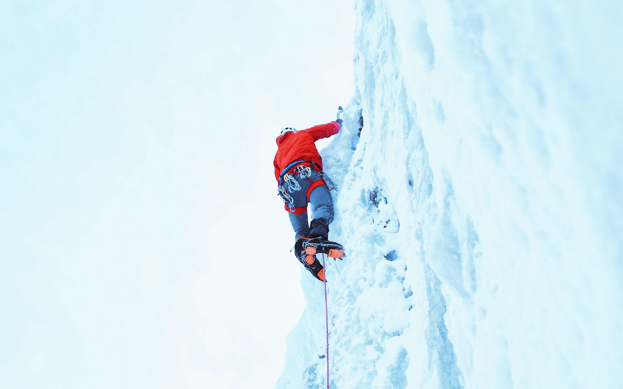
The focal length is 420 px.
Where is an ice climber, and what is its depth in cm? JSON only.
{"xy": [306, 190], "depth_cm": 326.9}
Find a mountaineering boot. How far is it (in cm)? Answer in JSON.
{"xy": [309, 260], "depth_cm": 292.9}
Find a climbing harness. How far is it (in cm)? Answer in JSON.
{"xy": [294, 184], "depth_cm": 325.1}
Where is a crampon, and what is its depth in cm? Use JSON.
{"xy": [319, 249], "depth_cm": 282.6}
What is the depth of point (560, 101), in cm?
114.1
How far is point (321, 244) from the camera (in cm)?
280.4
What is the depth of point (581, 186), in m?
1.136
